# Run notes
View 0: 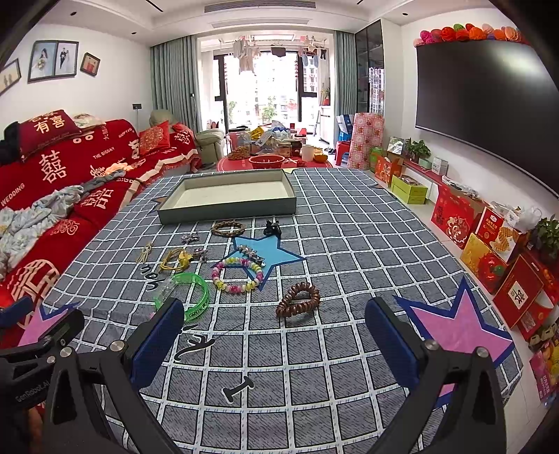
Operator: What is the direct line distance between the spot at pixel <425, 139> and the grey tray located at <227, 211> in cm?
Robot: 251.6 centimeters
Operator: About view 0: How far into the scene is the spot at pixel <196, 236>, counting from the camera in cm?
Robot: 36.5 centimeters
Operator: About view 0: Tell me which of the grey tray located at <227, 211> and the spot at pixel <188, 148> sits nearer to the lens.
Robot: The grey tray located at <227, 211>
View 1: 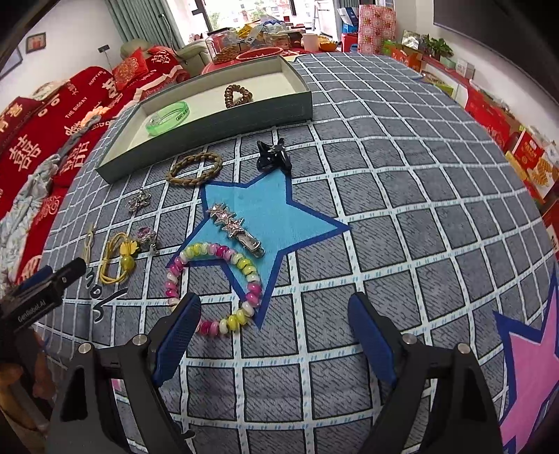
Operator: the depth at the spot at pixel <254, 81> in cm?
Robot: 29.3 centimeters
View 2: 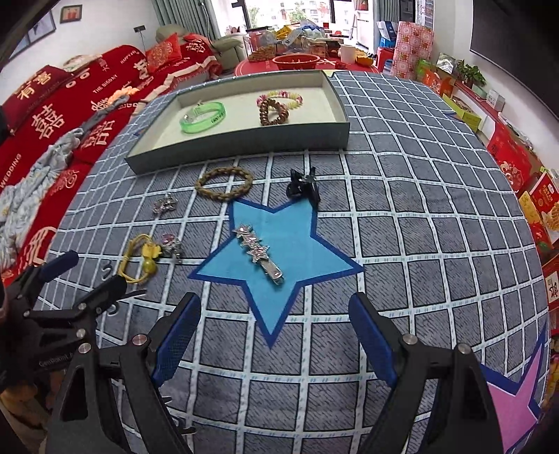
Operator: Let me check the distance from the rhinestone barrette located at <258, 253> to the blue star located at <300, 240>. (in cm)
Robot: 3.4 centimeters
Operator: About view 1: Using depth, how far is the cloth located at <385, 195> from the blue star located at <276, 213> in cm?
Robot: 8.5 centimeters
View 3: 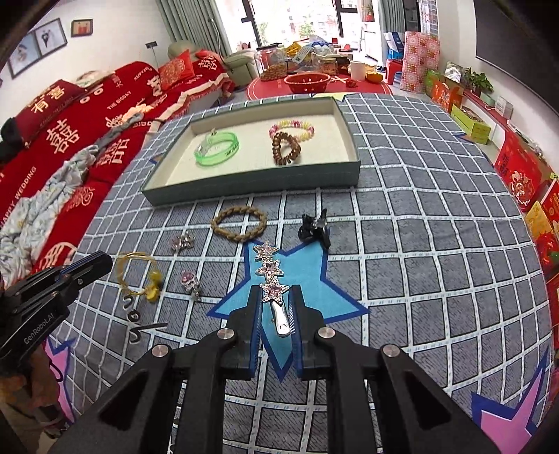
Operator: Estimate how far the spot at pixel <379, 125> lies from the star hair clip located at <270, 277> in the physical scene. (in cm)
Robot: 32.2 centimeters
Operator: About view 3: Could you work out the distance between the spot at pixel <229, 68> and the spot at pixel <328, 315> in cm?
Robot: 253.7 centimeters
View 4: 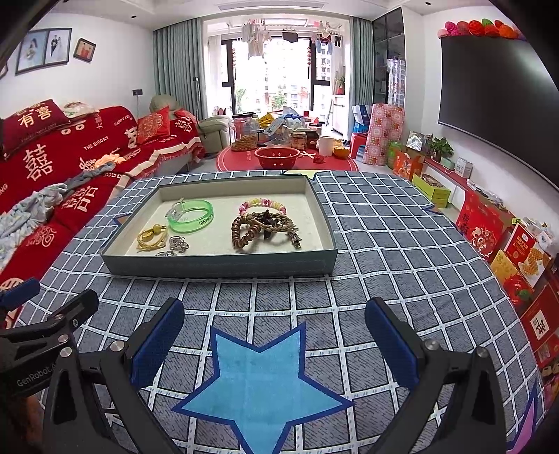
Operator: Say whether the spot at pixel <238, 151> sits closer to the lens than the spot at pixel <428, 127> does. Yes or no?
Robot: Yes
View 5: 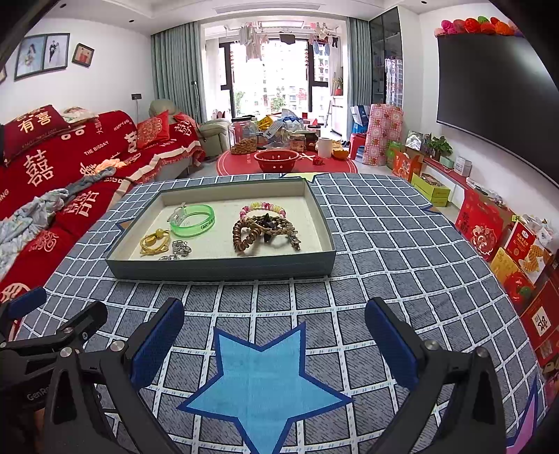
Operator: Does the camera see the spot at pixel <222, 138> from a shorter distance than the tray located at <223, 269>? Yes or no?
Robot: No
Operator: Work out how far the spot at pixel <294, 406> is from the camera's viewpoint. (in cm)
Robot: 12.6 centimeters
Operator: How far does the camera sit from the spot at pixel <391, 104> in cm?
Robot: 205.3 centimeters
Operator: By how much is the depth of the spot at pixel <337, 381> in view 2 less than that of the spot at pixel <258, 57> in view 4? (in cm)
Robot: 306.7 centimeters
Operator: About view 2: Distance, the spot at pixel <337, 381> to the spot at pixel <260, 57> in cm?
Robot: 127.1 centimeters
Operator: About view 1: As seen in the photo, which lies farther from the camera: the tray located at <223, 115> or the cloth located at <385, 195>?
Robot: The tray
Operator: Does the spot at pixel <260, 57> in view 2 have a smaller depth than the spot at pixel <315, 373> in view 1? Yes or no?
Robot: No
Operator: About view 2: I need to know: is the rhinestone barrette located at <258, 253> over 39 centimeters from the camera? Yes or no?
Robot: No
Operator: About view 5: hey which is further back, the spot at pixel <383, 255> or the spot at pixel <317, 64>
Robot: The spot at pixel <317, 64>
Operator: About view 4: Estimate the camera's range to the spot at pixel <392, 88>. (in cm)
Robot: 195.8 centimeters
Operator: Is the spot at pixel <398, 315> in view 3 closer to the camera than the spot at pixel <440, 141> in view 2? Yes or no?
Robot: Yes
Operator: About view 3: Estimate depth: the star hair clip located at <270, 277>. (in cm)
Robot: 13.5 centimeters
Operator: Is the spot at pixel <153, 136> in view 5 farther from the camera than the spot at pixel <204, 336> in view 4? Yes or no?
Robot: Yes
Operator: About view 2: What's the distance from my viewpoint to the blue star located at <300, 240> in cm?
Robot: 16.8 centimeters
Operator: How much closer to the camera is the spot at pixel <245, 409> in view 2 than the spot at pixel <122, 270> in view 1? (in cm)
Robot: 4.8 centimeters
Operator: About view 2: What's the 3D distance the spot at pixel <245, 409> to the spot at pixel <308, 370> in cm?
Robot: 5.1 centimeters
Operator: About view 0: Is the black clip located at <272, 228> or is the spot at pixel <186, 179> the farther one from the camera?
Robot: The spot at pixel <186, 179>
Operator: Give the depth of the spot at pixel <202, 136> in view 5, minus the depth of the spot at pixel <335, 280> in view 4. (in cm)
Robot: 192.0 centimeters
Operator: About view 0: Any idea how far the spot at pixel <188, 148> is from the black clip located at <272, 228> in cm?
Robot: 218.3 centimeters
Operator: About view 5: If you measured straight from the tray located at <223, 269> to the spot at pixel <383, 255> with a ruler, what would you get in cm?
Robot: 19.7 centimeters
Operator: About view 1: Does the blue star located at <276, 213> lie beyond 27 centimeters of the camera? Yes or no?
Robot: No
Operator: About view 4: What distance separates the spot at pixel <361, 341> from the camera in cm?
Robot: 16.2 centimeters
